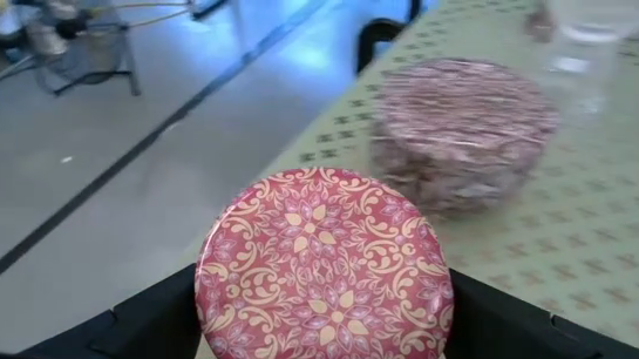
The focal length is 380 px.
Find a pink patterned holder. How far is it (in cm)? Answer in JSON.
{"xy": [463, 133], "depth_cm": 12.4}
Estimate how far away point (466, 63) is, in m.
0.146
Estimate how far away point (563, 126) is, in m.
0.174
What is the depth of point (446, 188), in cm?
12.7
